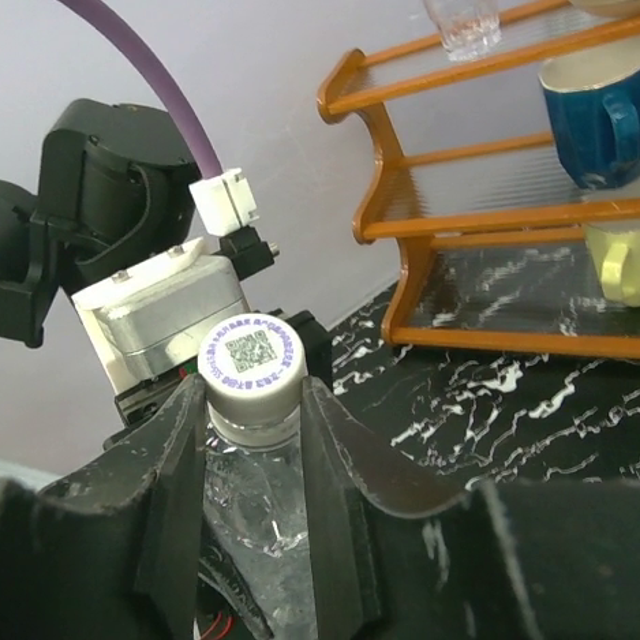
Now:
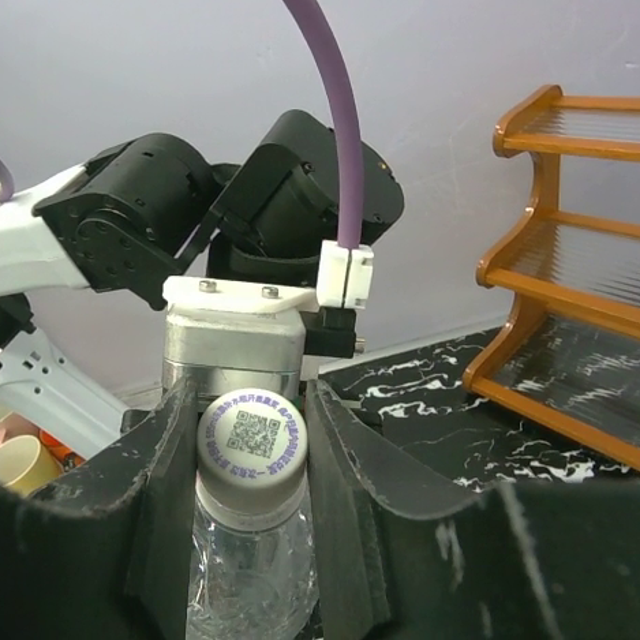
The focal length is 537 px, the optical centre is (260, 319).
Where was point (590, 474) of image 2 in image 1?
[519, 374]
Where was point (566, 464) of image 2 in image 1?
[497, 374]
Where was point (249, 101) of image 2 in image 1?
hidden
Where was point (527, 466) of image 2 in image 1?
[465, 389]
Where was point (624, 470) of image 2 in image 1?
[545, 358]
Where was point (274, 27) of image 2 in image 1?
[87, 77]
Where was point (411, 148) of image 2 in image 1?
[256, 146]
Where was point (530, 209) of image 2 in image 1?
[378, 162]
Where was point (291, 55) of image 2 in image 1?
[112, 97]
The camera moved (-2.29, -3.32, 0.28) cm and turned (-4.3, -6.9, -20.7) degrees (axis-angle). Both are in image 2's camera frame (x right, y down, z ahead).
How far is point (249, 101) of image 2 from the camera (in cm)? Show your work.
In image 1: hidden, so can't triangulate
Depth ≈ 60.2 cm
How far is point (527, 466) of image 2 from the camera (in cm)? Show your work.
In image 1: (465, 389)
Lens distortion: small
Corrected for the turn = (465, 389) rotated by (4.3, 6.9, 20.7) degrees = (505, 434)
Shift in y = 434 − 466 = -32 px
Pixels from centre = 434 − 319 = 115 px
Depth = (focal length × move down − pixels from centre × move ahead) / shift = (537 × (-3.32) − 115 × 0.28) / (-32) = (-1782.84 − 32.2) / (-32) = -1815.04 / (-32) = 56.7 cm
